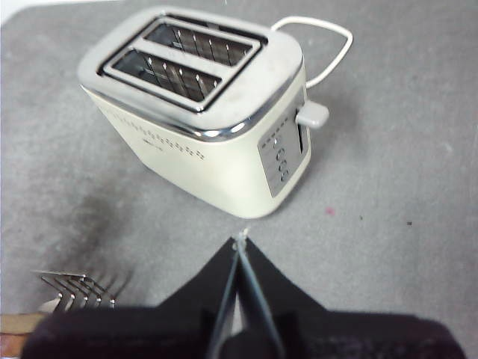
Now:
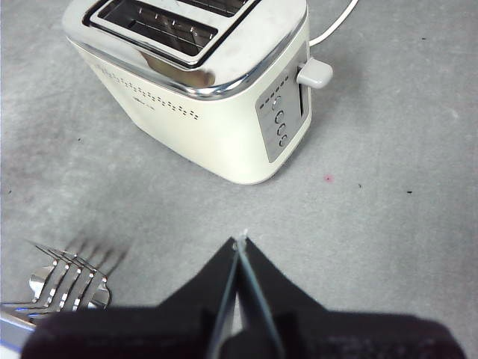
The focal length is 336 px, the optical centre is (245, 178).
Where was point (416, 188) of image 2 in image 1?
[416, 219]
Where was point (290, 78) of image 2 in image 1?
[289, 119]
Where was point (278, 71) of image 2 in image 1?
[278, 113]
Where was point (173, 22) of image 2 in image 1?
[180, 71]
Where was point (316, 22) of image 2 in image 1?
[312, 65]
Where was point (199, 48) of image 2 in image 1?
[204, 94]
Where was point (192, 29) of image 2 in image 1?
[197, 77]
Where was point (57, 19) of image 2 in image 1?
[69, 67]
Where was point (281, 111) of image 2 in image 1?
[282, 149]
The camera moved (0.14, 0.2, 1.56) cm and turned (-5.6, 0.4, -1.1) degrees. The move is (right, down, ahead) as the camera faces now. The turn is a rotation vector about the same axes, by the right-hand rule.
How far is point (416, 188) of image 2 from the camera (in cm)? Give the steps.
Match in image 1: (416, 219)
Lens distortion: small
Corrected for the turn = (416, 219) rotated by (5.6, -0.4, 1.1) degrees = (411, 189)
Shift in x = 411 - 416 = -5 px, too small to triangulate
Depth by eye ≈ 38.7 cm
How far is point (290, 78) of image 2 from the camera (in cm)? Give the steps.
Match in image 1: (289, 119)
Lens distortion: small
Corrected for the turn = (289, 119) rotated by (5.6, -0.4, 1.1) degrees = (289, 85)
Shift in y = 85 - 78 = 7 px, too small to triangulate
Depth by eye ≈ 31.9 cm
